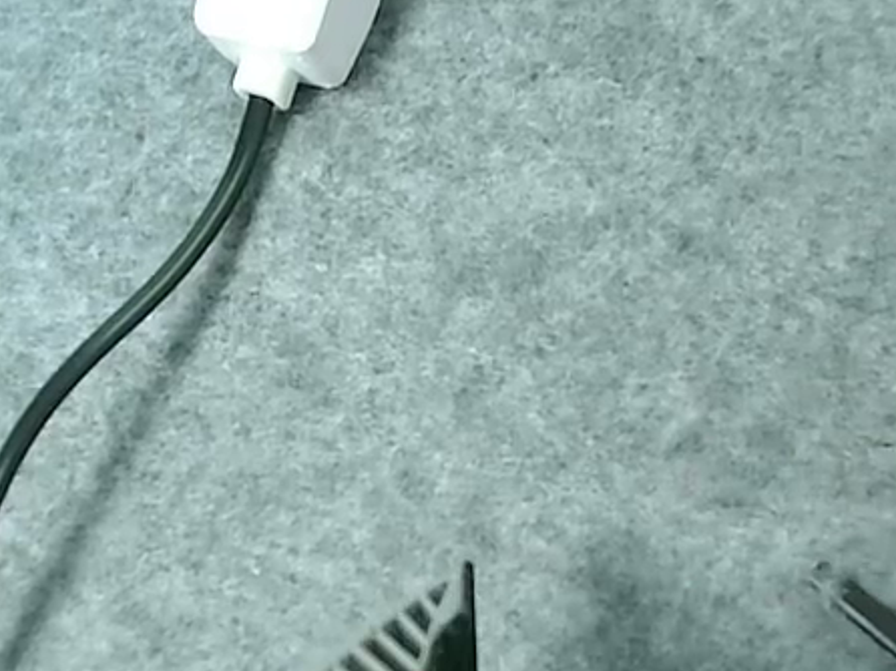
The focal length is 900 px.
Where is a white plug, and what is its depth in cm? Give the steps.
Location: (288, 15)
Edges: (199, 32), (368, 32)
Apparent size = 368 - 199 = 169 px
Real size ~ 3.3 cm
Depth = focal length * real size / apparent size = 900 * 3.3 / 169 = 17.6 cm
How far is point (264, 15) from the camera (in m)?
0.175
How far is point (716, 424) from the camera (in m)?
0.157
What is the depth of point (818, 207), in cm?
16.5
